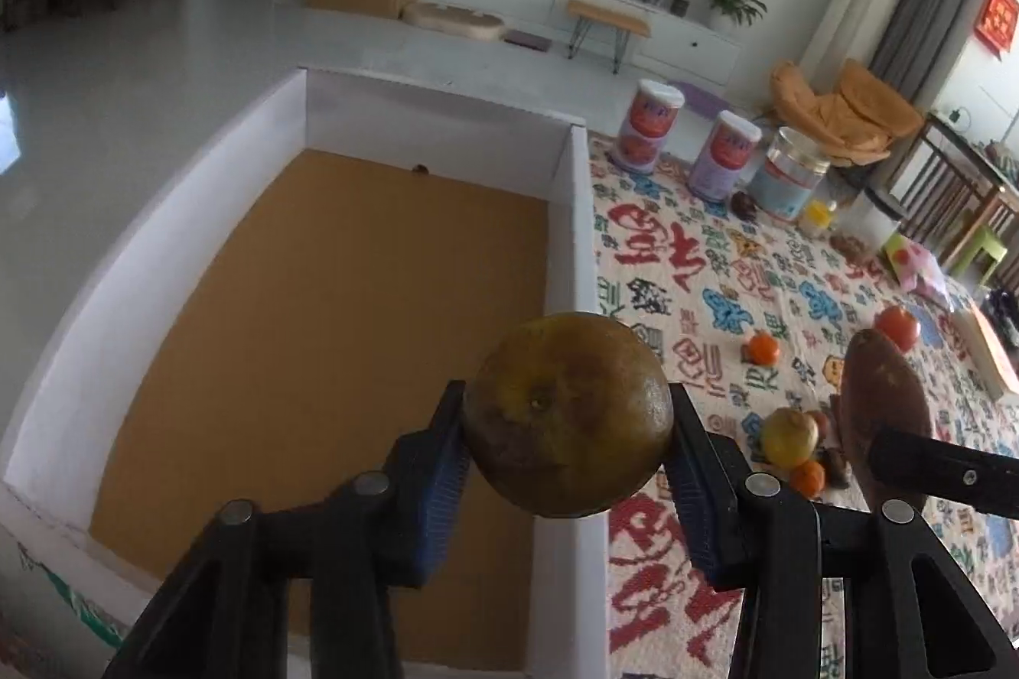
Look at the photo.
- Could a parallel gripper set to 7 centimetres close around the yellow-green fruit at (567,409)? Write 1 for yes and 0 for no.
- 1
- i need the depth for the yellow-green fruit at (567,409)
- 8.5 centimetres
